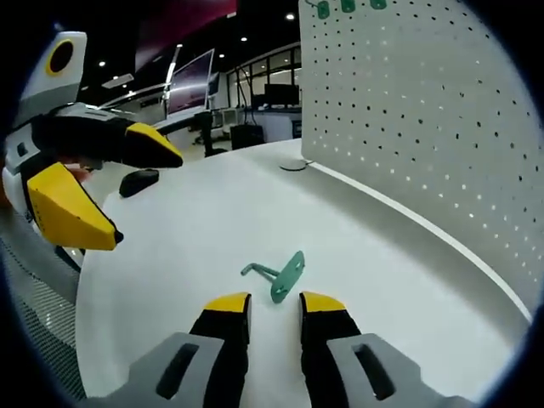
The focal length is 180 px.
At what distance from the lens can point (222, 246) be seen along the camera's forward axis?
0.551ft

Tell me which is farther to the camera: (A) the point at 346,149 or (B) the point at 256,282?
(A) the point at 346,149

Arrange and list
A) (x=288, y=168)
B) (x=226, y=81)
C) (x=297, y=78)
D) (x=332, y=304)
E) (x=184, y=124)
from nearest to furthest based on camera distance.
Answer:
1. (x=332, y=304)
2. (x=288, y=168)
3. (x=184, y=124)
4. (x=297, y=78)
5. (x=226, y=81)

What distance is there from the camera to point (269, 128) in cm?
216.0

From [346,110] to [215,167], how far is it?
271 millimetres

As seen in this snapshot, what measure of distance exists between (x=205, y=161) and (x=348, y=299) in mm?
398

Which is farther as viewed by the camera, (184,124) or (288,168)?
(184,124)

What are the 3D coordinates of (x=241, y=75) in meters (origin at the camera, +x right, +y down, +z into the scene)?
(-1.022, -4.169, 4.338)

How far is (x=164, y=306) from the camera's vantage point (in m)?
0.109

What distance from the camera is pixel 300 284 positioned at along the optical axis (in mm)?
132

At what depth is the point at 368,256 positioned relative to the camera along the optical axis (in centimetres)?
15.1

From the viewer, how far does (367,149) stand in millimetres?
223

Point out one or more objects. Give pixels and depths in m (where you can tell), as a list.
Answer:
- white table (204,229): 0.190 m
- small green hook assembly (280,274): 0.119 m
- white perforated mounting plate (426,127)

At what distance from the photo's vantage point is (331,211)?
0.214 m

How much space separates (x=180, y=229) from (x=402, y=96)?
31.5 centimetres

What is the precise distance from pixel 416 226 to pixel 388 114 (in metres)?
0.150

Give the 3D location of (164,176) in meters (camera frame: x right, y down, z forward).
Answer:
(-0.243, -0.074, 0.337)

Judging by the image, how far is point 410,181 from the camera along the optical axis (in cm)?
18.1
